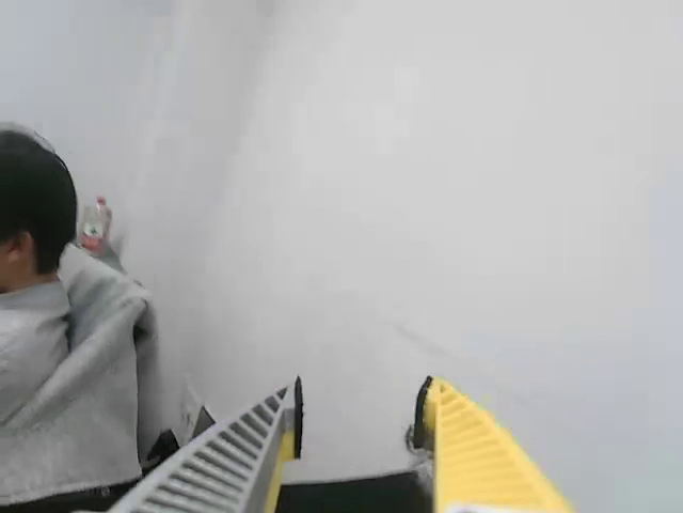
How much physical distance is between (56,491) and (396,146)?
81.5 cm

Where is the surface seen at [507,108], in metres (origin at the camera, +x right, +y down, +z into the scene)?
(0.294, -0.239, 0.806)

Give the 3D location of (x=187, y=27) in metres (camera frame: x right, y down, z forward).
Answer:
(-0.546, -0.861, 1.861)

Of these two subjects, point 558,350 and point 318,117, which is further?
point 318,117

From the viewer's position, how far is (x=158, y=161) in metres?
1.866

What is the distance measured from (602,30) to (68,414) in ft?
3.138

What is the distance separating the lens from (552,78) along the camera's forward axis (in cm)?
74.5

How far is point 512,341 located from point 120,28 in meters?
1.953

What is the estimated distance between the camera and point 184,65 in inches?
71.73

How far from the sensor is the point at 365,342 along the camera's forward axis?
39.12 inches

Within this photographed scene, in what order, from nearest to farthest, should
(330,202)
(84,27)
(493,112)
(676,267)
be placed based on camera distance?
1. (676,267)
2. (493,112)
3. (330,202)
4. (84,27)

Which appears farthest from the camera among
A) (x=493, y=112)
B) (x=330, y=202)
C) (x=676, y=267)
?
(x=330, y=202)

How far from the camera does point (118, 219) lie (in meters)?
2.051

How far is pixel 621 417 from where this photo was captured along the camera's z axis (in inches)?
24.90

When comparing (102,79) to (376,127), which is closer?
(376,127)

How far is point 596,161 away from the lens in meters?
0.694

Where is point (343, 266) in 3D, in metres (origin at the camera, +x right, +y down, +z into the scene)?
(0.029, 0.031, 1.075)

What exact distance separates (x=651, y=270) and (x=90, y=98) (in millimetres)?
2028

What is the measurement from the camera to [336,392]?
1030mm

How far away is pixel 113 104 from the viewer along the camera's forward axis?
2.006 m

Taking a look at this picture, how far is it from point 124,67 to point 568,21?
1.789m

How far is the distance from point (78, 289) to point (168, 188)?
970mm
